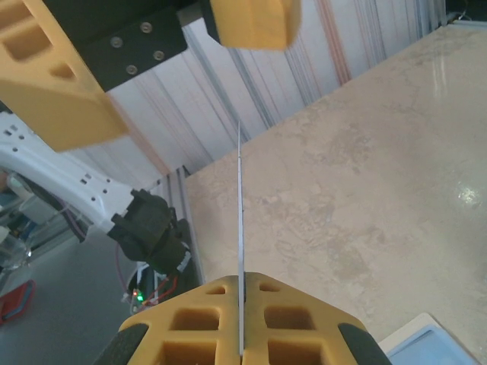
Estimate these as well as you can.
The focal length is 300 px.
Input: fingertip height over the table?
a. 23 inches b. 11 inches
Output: b
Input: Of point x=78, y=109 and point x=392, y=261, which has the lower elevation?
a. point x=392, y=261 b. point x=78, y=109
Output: a
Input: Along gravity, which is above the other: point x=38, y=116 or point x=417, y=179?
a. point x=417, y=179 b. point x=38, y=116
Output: b
